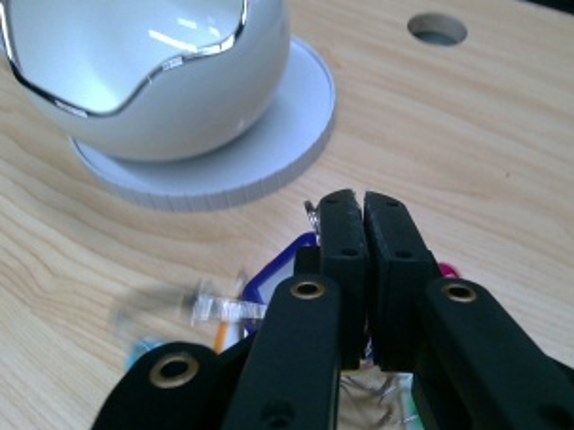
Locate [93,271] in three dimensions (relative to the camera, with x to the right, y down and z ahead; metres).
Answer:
(-0.097, 0.029, 0.218)

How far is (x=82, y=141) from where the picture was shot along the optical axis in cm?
20.4

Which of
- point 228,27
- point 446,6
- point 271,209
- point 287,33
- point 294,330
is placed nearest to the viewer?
point 294,330

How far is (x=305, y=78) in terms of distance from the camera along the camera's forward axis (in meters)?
0.275

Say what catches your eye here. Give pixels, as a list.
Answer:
- tags (275, 268)

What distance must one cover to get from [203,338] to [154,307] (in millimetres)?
30

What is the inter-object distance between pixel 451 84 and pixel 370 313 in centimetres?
25.8

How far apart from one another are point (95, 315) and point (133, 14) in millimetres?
172

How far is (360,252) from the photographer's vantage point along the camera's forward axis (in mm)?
81

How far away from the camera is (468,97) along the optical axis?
282 millimetres

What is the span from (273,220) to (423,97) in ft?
0.476

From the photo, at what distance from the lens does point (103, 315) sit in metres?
0.205

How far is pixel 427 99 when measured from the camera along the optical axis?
0.926ft

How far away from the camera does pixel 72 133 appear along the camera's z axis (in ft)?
0.655

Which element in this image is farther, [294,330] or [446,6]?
[446,6]

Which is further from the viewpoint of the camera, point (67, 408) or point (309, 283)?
point (67, 408)

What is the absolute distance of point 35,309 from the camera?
0.208 meters

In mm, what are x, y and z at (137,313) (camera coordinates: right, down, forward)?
(-71, 47, 204)
